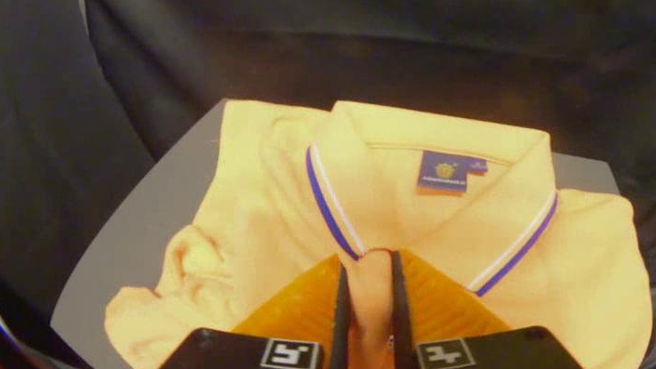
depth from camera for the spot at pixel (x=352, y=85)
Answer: 55.1 cm
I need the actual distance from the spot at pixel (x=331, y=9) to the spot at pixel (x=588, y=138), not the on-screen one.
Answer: 66.4 cm
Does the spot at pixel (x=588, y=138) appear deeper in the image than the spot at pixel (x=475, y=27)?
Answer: yes
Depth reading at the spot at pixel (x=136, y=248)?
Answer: 15.3 cm
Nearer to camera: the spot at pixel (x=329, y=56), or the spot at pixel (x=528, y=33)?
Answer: the spot at pixel (x=528, y=33)
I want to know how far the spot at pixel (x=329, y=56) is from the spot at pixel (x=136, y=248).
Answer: 49.1 cm
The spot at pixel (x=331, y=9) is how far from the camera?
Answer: 42.3 cm
